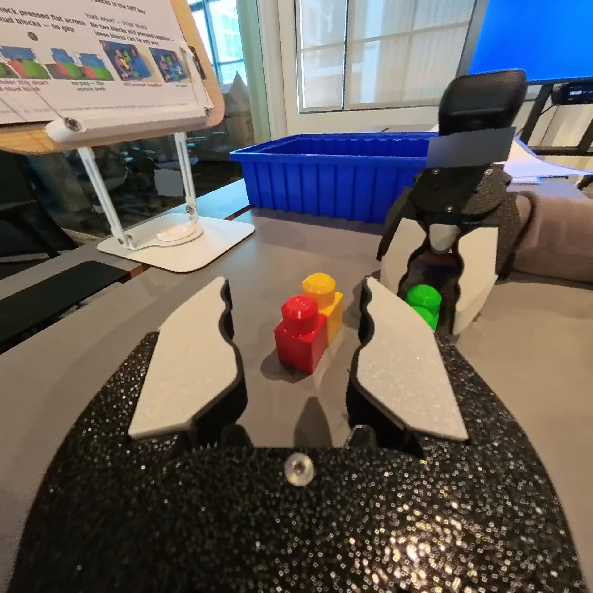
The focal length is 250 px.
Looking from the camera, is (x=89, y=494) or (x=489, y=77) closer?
(x=89, y=494)

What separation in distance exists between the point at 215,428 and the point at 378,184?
1.326ft

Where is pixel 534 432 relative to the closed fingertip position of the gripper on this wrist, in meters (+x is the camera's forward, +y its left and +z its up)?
(0.012, -0.149, -0.094)

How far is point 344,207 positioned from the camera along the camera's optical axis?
1.413 feet

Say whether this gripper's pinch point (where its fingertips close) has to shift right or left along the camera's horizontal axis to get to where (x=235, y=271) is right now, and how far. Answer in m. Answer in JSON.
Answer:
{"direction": "left", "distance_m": 0.081}

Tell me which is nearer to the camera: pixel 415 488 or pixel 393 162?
pixel 415 488

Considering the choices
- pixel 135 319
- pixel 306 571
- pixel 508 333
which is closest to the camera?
pixel 306 571

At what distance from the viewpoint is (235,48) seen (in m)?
3.50

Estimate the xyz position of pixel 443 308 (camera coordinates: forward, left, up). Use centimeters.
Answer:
(25.0, -14.8, -1.2)

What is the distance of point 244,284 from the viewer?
0.995 feet

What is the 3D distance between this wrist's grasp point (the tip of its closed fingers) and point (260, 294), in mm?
147

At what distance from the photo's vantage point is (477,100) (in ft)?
0.50

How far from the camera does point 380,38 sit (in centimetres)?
305.5

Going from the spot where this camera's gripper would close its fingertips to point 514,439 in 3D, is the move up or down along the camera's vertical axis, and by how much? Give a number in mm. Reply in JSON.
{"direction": "down", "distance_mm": 43}

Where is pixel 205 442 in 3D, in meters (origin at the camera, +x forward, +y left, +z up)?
(0.067, 0.024, -0.039)

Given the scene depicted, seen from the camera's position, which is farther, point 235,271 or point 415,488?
point 235,271

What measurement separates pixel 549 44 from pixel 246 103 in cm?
337.8

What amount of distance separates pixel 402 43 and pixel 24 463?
14.714 feet

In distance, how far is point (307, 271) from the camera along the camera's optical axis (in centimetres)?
31.7

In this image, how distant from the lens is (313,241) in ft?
1.26

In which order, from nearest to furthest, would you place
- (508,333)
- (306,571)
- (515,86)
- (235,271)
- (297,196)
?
(306,571) < (515,86) < (508,333) < (235,271) < (297,196)

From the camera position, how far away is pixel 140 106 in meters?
0.31

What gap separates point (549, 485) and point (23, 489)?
24.7cm

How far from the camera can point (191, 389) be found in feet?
0.23

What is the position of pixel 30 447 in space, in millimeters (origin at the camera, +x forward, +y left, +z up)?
(167, 178, -101)

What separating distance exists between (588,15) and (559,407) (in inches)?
115.18

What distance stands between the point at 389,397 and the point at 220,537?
4.8 cm
